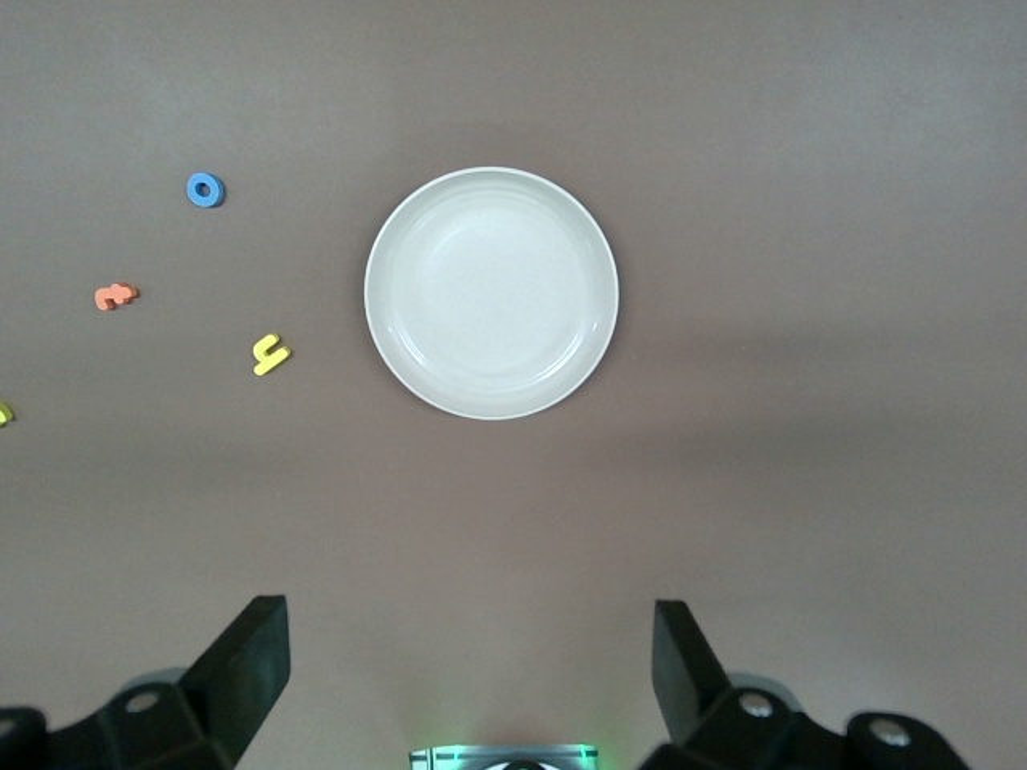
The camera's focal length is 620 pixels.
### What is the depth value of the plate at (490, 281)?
about 50.2 cm

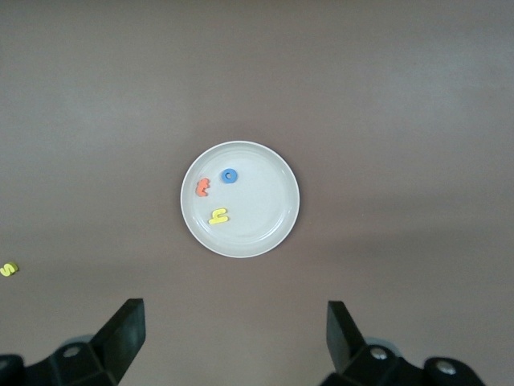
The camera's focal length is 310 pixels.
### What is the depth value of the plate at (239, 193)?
about 53.8 cm

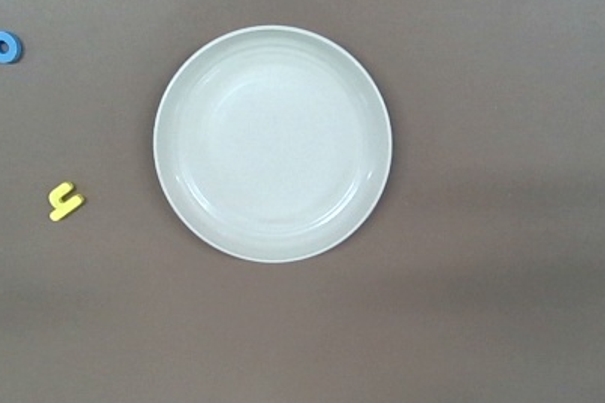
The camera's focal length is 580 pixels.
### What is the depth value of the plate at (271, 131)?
about 50.1 cm

